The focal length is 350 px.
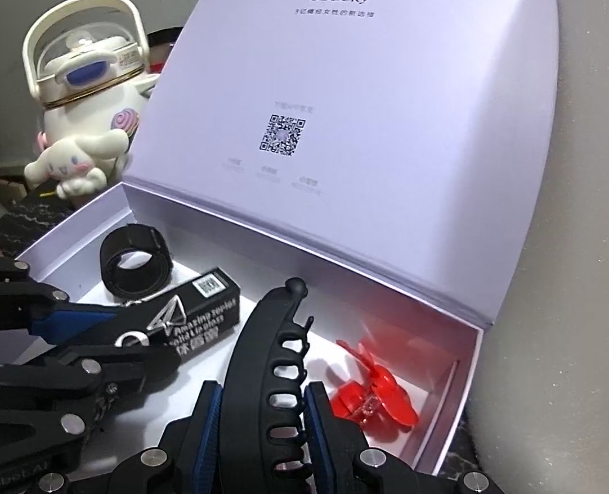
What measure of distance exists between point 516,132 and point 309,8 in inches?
4.80

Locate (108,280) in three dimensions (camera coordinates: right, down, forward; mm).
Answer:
(-113, 16, 178)

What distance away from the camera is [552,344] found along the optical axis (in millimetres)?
98

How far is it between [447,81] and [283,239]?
0.102 m

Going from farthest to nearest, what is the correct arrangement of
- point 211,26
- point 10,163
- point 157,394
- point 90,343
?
point 10,163 → point 211,26 → point 157,394 → point 90,343

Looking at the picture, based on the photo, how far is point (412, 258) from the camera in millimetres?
129

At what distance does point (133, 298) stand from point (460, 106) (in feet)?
0.666

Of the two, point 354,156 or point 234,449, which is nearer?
point 234,449

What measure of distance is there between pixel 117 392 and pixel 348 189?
119mm

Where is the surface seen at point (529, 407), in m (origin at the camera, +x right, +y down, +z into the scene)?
(0.090, 0.057, 0.103)

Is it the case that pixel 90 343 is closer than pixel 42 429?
No

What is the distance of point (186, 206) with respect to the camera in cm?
17.7

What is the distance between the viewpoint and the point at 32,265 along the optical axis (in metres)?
0.159

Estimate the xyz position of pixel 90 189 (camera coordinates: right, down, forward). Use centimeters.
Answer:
(-14.2, -4.4, 20.1)

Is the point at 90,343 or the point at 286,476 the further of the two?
the point at 90,343

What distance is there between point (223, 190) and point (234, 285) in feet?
0.160

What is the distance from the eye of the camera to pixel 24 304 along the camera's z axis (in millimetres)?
102

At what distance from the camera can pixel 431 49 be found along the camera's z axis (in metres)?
0.131

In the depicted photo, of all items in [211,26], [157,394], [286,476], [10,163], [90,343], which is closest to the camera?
[286,476]

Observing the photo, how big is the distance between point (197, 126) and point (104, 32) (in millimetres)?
118

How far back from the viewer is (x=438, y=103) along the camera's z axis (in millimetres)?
129

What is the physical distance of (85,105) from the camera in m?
0.183

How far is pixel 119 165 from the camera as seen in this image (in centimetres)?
20.1
